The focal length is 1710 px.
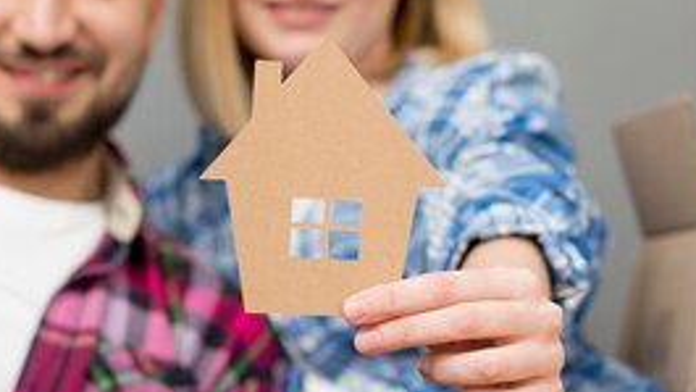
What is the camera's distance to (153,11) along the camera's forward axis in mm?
1538

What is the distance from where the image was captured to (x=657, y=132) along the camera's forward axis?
4.90 feet

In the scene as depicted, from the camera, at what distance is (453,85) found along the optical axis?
1397mm

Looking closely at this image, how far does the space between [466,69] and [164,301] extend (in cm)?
32

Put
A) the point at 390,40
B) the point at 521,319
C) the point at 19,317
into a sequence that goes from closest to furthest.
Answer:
the point at 521,319, the point at 19,317, the point at 390,40

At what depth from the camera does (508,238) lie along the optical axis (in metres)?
1.12

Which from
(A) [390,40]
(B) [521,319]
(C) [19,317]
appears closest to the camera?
(B) [521,319]

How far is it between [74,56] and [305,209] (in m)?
0.30

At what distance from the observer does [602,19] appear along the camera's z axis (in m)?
1.92

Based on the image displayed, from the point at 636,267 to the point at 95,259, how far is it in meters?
0.54

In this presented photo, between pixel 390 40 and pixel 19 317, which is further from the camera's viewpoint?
pixel 390 40

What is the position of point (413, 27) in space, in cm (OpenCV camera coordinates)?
(6, -16, 164)

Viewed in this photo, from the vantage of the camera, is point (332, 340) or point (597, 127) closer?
point (332, 340)

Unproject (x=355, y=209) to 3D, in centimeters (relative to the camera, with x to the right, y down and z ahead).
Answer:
(1, 1, 135)

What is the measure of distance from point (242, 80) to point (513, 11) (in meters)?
0.45

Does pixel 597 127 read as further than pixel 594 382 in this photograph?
Yes

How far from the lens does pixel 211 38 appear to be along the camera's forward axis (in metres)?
1.58

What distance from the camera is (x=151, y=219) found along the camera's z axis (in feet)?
5.37

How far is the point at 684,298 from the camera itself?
1.43m

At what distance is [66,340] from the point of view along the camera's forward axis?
1366mm

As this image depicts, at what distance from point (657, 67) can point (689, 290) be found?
0.56 meters

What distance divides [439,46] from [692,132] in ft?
0.97

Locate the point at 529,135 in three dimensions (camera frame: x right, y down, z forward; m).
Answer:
(0.14, -0.05, 1.31)
